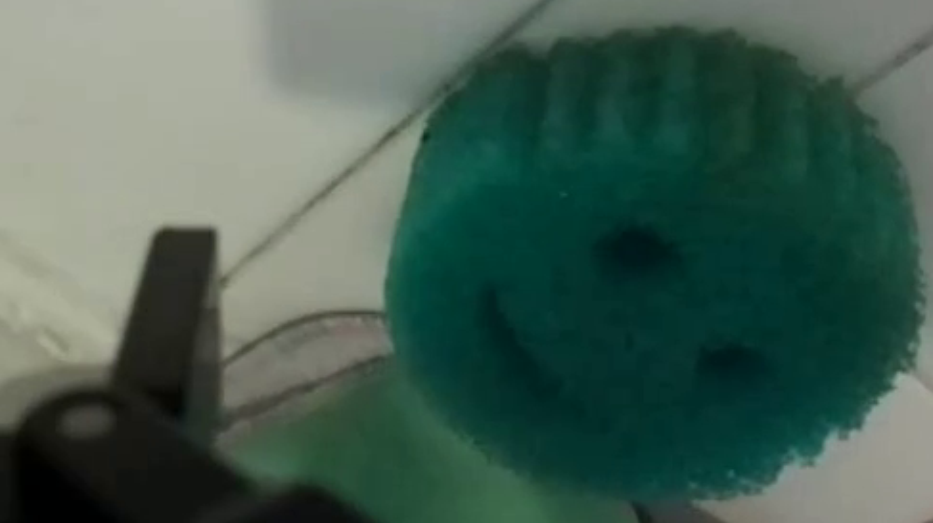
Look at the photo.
Prompt: If the round teal sponge is the target, which direction of camera turn would worsen the aim, left or right? Format: JSON
Response: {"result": "left"}

Prompt: Would turning the camera right swing it toward or away from the round teal sponge? Format: JSON
Response: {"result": "toward"}

